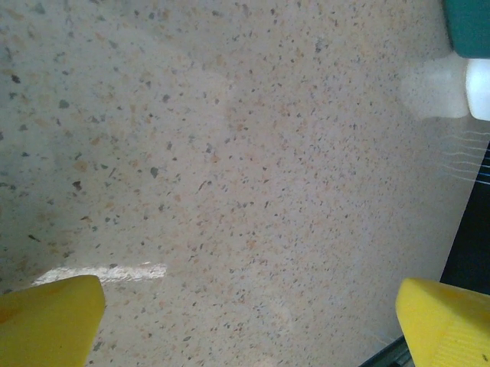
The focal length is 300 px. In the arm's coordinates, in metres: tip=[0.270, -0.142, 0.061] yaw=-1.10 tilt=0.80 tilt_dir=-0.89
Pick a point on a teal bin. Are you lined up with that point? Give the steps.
Teal bin: at (468, 22)
Where the gripper would land if lowered vertically: (165, 235)
Error right in the image ~ 0.297 m
Error up in the image ~ 0.114 m
Image right, in the arm's axes = (cos(yaw), sin(yaw)) = (cos(-1.10), sin(-1.10)) = (0.454, -0.891)
Image up, in the arm's axes = (-sin(yaw), cos(yaw)) = (0.891, 0.454)
Move = error right * image right + error up * image up = 0.297 * (0.454, -0.891) + 0.114 * (0.891, 0.454) = (0.236, -0.213) m
Goal = tip + move = (0.270, -0.142) + (0.236, -0.213) = (0.506, -0.355) m
Length of the move = sqrt(0.236**2 + (-0.213)**2) = 0.318 m
Lined up (within 0.02 m)? 0.318 >= 0.02, so no
